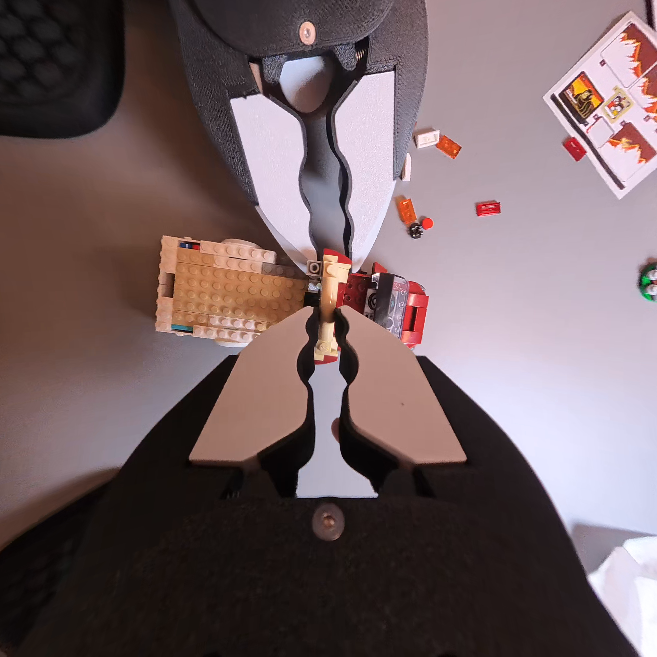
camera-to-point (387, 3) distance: 0.097 metres
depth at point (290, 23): 0.096 metres
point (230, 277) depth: 0.185 metres
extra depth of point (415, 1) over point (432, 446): 0.034 metres
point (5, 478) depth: 0.213 metres
